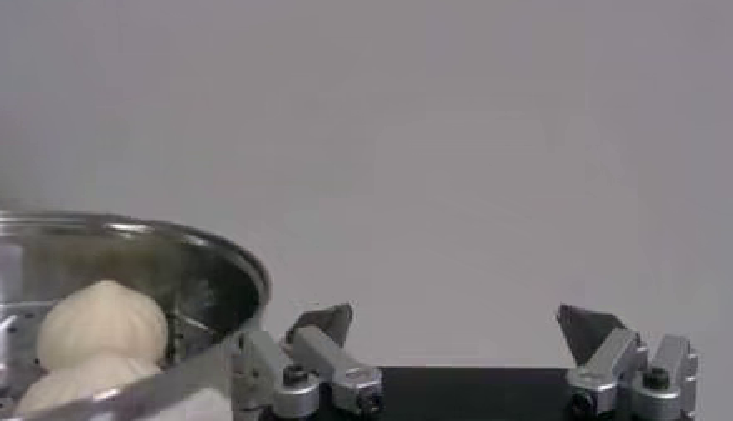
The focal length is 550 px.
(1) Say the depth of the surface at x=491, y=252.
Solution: Maybe 560mm.
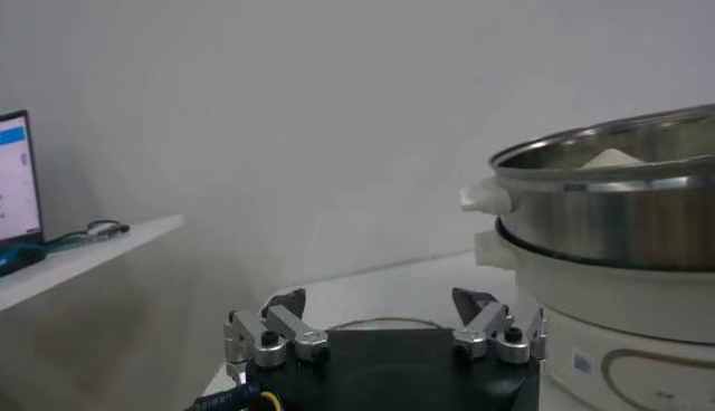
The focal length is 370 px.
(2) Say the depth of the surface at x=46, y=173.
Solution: Maybe 800mm.
